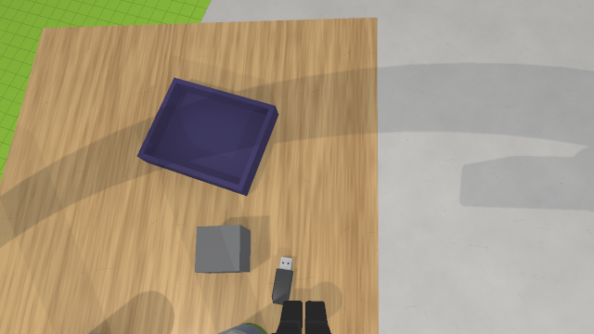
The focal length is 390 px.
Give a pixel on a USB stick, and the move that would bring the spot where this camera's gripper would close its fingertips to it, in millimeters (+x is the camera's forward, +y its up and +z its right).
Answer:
(282,281), offset (253, -61, -17)

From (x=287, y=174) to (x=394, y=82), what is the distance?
0.536ft

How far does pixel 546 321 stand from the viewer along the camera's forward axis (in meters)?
0.36

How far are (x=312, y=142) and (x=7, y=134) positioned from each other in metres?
1.54

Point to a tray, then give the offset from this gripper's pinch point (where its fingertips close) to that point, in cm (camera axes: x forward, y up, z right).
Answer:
[210, 135], offset (31.6, 8.9, -10.3)

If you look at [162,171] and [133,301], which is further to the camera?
[162,171]

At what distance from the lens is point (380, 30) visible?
46.7 centimetres

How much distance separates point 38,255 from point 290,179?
11.68 inches

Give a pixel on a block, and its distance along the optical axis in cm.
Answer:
(223, 250), 36.9 cm

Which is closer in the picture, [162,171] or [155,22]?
[162,171]

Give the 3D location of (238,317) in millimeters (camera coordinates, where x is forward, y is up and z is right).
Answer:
(391, -152, -59)

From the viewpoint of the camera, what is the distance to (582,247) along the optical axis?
0.37m

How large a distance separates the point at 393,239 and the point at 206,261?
0.612 ft

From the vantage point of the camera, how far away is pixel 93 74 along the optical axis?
49.7 centimetres

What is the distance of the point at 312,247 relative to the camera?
0.40 meters

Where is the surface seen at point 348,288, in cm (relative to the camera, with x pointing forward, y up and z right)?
(38.7, -12.1, 5.1)

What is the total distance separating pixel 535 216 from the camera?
0.39m

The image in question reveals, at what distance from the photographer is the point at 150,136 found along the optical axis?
0.43 meters

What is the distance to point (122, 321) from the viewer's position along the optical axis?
0.40 metres
